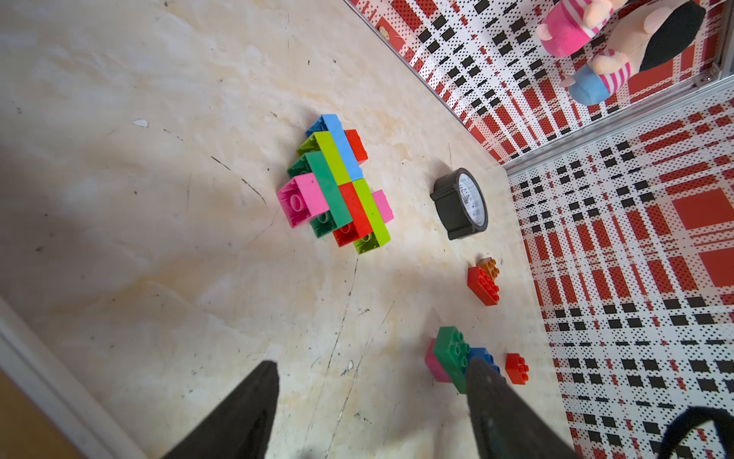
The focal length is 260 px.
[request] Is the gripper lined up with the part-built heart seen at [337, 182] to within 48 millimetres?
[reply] Yep.
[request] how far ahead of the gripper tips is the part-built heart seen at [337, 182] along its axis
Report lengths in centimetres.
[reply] 15.7 centimetres.
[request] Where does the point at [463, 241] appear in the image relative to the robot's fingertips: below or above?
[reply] Above.
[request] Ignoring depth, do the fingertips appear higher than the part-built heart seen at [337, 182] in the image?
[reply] Nope.
